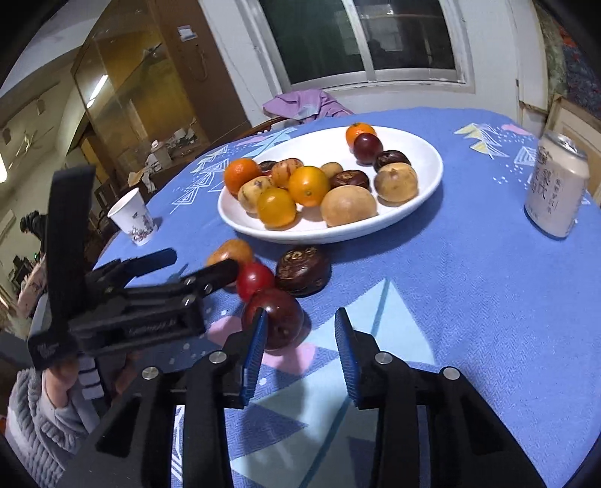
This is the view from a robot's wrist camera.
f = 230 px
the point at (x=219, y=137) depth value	1.114 meters
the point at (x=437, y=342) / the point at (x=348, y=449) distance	0.082 meters
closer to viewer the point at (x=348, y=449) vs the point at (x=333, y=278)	the point at (x=348, y=449)
